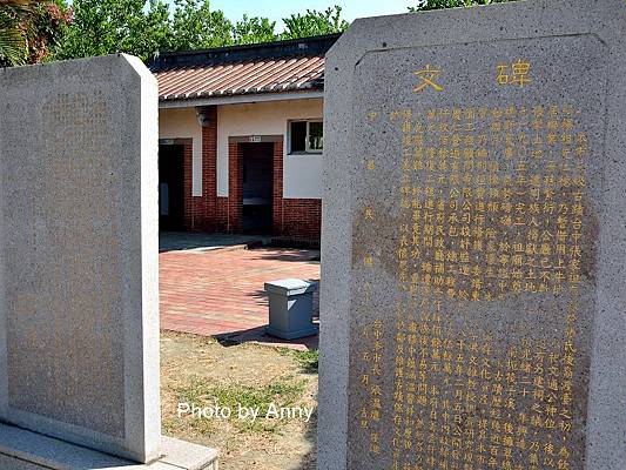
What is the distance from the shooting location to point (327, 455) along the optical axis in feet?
9.18

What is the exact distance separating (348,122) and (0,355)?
8.53ft

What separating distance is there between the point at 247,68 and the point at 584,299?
1426cm

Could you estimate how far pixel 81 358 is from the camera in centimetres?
348

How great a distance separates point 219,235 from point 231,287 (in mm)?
6342

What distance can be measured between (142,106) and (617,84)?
2.07m

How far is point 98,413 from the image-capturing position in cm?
343

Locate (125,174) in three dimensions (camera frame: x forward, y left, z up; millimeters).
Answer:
(3167, 931, 300)

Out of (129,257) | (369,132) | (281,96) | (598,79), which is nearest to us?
(598,79)

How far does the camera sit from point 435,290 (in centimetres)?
252

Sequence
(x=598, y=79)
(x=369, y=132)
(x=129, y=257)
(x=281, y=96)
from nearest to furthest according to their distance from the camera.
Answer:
(x=598, y=79) < (x=369, y=132) < (x=129, y=257) < (x=281, y=96)

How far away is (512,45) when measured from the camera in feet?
7.71

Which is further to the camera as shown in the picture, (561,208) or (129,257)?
(129,257)

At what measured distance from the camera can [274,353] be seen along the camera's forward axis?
5754 millimetres

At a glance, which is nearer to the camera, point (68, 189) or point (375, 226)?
point (375, 226)

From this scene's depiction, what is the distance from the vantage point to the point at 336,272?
2.72 m

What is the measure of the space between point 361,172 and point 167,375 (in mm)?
3202

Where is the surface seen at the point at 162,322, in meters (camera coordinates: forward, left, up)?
(6.93, 1.63, -0.95)

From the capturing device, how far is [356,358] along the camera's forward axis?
107 inches

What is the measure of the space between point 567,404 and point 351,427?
890mm

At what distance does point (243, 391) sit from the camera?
4751 mm

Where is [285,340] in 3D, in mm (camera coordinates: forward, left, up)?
(6192, 262, -1019)
